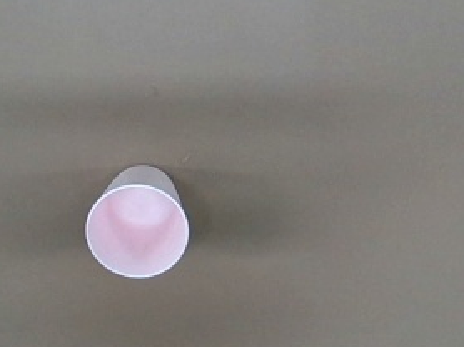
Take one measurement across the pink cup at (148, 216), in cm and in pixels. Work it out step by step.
Physical span: about 8.1 cm
Edge pixels: (102, 264), (176, 189)
Span in the image = sqrt((176 - 102)^2 + (264 - 189)^2) = 105 px
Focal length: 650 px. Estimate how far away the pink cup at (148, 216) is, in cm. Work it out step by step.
Distance from the camera = focal length * physical span / span in the image = 650 * 8.1 / 105 = 50.1 cm
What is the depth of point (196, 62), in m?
0.523
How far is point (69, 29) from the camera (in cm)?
50.9
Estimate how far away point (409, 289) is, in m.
0.601
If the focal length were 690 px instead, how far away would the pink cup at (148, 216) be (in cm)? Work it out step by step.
Distance from the camera = focal length * physical span / span in the image = 690 * 8.1 / 105 = 53.2 cm
